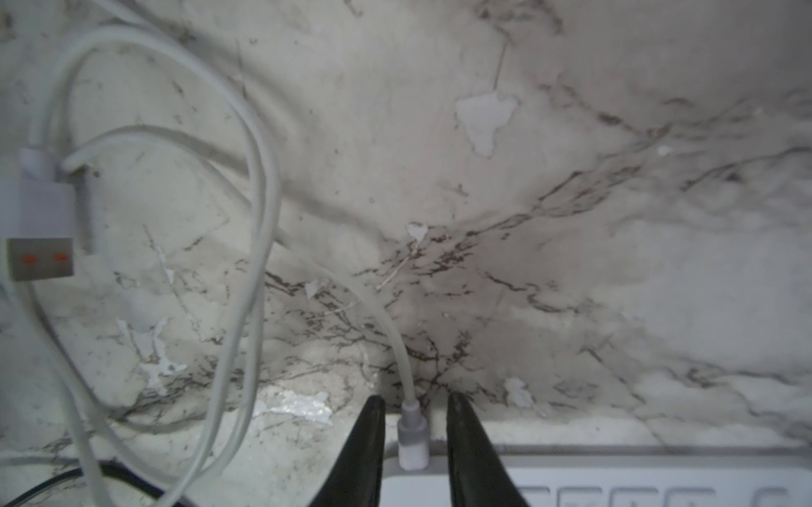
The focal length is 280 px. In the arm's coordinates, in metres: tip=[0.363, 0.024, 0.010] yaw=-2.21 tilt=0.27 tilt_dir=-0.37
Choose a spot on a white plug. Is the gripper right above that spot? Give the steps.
White plug: at (413, 443)
Where the gripper would land: (409, 413)
Offset right in the image ≈ 0.002 m
Offset up in the image ≈ -0.008 m
Image right, in the arm's axes = (cos(yaw), sin(yaw)) = (cos(-2.21), sin(-2.21)) = (-0.597, -0.803)
Image up, in the arm's axes = (-sin(yaw), cos(yaw)) = (0.803, -0.597)
Move = offset right × image right + offset up × image up = 0.002 × (-0.597, -0.803) + (-0.008) × (0.803, -0.597) = (-0.008, 0.003) m
New position = tip + move = (0.363, 0.024) + (-0.008, 0.003) = (0.355, 0.027) m
Distance to move = √((-0.008)² + 0.003²) = 0.009 m
Lined up (within 0.02 m)? 0.009 < 0.02, so yes
